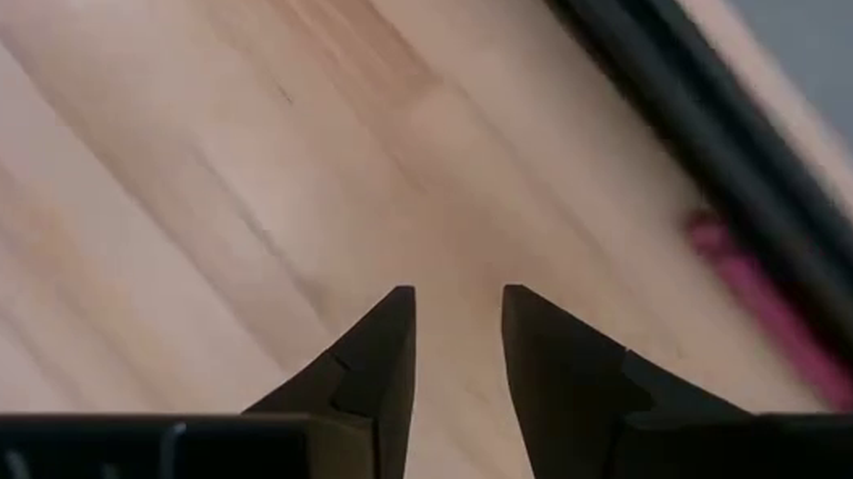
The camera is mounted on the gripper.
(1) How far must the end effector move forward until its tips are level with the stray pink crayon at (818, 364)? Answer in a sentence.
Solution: Depth-wise, along the approach, the stray pink crayon at (818, 364) lies in front of the fingers by 3.0 cm.
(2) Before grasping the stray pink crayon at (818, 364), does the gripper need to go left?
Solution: no
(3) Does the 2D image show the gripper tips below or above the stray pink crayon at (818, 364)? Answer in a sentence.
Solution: In the 2D image, the gripper tips are above the stray pink crayon at (818, 364).
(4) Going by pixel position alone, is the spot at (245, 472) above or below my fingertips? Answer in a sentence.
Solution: The spot at (245, 472) appears below the fingertips in the image.
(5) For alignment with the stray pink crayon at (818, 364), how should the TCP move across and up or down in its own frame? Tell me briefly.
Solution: You'd move 10.6 cm to the right and 3.8 cm down.
